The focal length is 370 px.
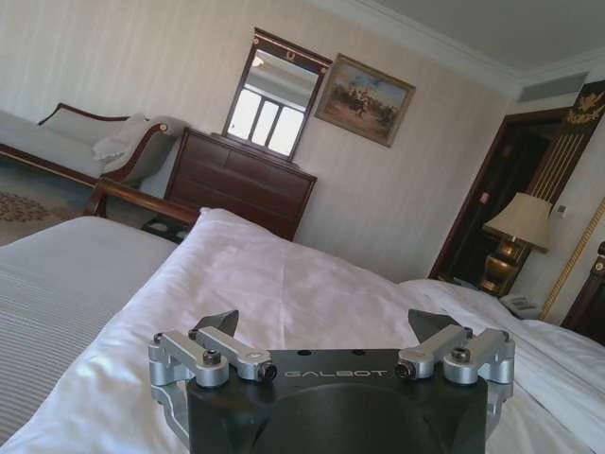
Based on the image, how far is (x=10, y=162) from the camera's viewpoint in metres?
3.177

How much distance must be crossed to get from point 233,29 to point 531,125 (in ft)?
9.000

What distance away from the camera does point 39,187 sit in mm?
2897

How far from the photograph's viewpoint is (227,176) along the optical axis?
3055 mm

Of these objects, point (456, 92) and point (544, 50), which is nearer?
point (544, 50)

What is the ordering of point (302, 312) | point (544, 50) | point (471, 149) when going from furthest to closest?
point (471, 149) > point (544, 50) > point (302, 312)

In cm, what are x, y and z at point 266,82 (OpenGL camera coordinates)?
(-34.4, 133.9, -332.4)

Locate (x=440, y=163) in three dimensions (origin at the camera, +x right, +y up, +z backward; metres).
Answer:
(1.334, 0.680, -3.644)

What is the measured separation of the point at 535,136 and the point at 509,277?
5.258 feet

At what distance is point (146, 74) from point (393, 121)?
2273mm

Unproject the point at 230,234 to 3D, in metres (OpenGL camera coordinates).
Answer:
(-0.281, -0.006, -1.414)

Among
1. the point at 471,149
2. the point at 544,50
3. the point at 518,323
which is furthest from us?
the point at 471,149

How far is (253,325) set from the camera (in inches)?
31.98

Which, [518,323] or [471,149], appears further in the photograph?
[471,149]

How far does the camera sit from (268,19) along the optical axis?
10.639ft

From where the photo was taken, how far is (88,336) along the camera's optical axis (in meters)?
0.843

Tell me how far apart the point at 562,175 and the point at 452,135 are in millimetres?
1191

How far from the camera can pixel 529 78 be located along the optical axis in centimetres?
336.9

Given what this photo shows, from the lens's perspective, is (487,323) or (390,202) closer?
(487,323)

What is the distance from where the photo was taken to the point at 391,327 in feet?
3.703

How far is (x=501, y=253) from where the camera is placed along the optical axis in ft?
8.439

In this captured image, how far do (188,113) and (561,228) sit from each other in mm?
3088

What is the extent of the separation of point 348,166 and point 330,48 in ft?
3.506
